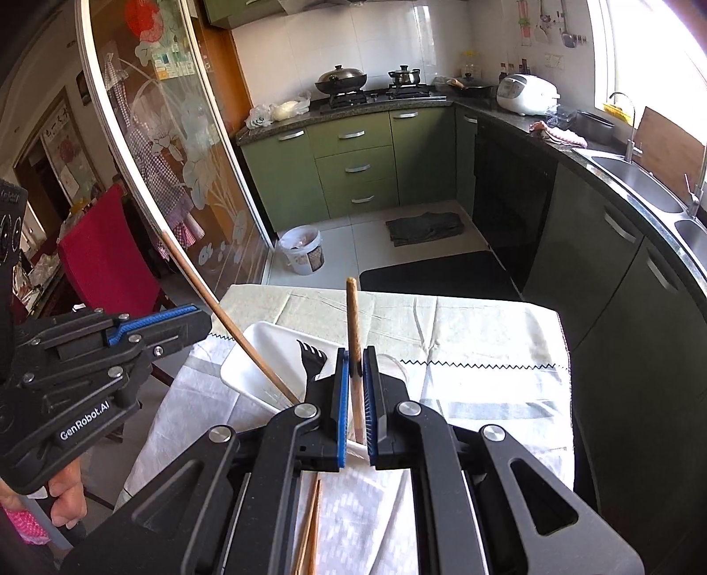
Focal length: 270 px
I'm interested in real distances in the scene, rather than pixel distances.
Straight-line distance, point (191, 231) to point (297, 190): 2.7 ft.
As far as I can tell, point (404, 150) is 4.8 ft from the camera.
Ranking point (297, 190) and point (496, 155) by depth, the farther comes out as point (297, 190).
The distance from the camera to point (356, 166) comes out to 5.0 ft.
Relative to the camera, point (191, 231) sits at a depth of 3.2 ft.
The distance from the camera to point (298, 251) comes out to 4.8 ft.
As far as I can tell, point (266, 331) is 0.8 ft from the camera.
